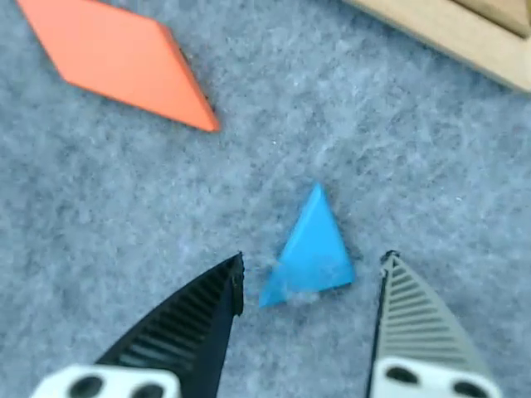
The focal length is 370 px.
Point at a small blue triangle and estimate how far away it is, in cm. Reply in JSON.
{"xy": [314, 261], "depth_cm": 12.0}
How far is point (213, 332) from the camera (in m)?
0.09
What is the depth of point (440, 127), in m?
0.11
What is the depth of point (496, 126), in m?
0.11
